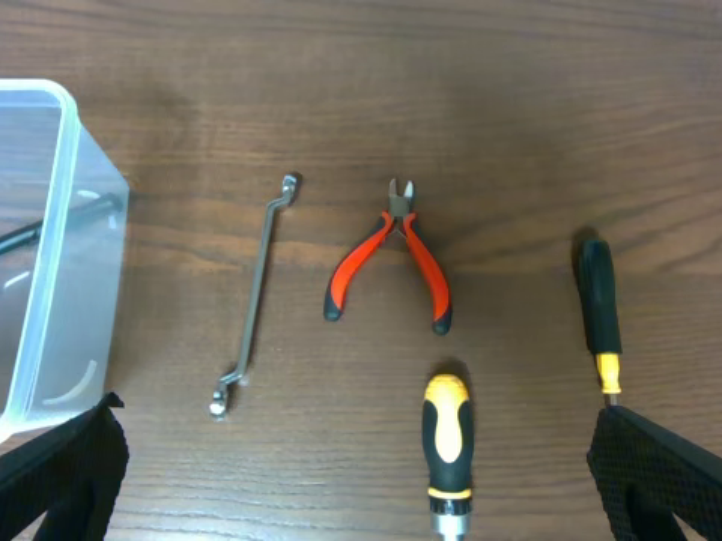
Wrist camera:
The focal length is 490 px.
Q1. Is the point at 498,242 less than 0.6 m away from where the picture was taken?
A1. yes

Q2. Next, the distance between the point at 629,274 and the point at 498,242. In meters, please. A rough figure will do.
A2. approximately 0.09 m

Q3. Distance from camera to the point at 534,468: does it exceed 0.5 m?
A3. no

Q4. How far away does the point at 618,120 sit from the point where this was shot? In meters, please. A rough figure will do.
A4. approximately 0.36 m

